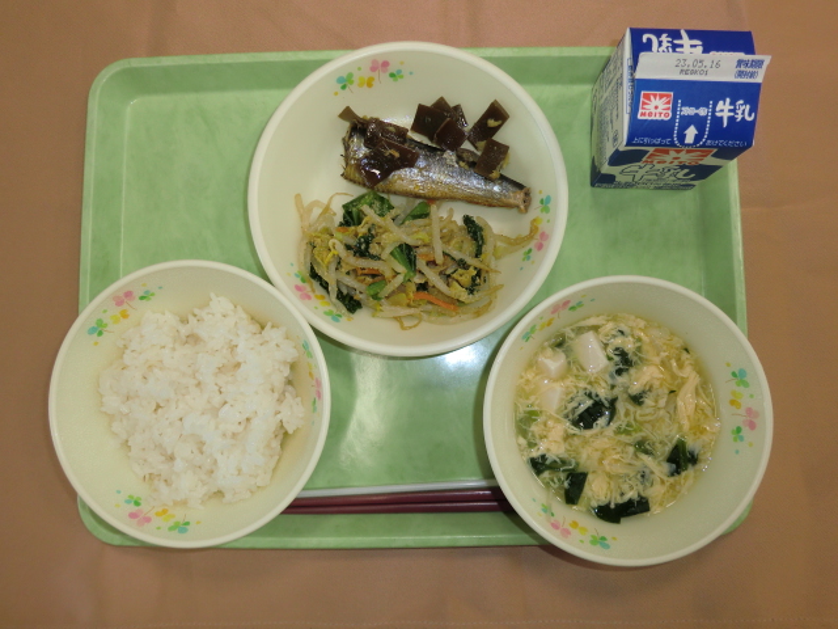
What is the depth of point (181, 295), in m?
0.298
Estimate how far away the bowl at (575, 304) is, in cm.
32.1
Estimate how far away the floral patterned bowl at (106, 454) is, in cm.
32.5
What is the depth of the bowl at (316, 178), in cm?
33.5
